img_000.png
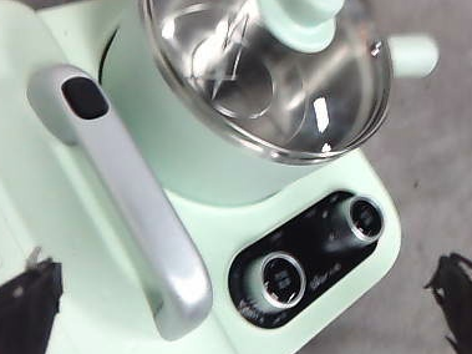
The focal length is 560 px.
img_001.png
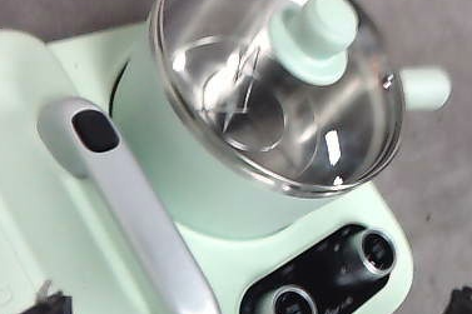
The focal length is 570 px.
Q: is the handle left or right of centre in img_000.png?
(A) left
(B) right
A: A
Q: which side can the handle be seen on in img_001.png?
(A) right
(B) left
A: B
